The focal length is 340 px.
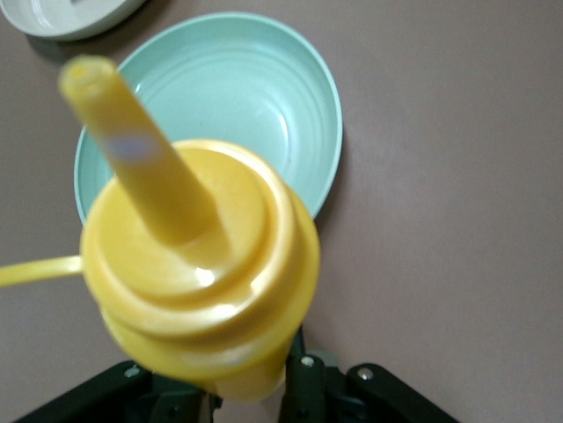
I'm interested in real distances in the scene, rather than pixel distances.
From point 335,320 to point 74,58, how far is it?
328mm

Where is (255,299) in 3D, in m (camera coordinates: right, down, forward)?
(-0.006, 0.017, 0.069)

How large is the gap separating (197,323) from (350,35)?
0.797ft

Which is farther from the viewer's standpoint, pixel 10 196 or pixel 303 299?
pixel 10 196

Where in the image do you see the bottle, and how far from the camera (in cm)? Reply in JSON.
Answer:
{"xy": [202, 282], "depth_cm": 6.7}

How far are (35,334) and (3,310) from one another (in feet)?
0.135

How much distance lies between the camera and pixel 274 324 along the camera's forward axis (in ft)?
0.248

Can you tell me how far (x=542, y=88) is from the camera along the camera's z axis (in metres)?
0.204

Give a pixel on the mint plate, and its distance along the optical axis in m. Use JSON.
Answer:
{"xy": [237, 87], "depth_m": 0.253}

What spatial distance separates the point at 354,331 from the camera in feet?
0.664

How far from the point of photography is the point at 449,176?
0.208 metres

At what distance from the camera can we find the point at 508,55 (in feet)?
0.701

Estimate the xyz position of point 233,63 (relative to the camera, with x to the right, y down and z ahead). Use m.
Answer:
(-0.038, -0.113, 0.256)

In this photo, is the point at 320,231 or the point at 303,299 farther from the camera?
the point at 320,231

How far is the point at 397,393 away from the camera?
100 millimetres

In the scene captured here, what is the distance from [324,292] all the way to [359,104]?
0.128 metres

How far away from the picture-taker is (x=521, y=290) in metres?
0.185

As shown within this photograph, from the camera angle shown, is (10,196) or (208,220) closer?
(208,220)

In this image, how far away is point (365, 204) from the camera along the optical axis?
0.217 metres
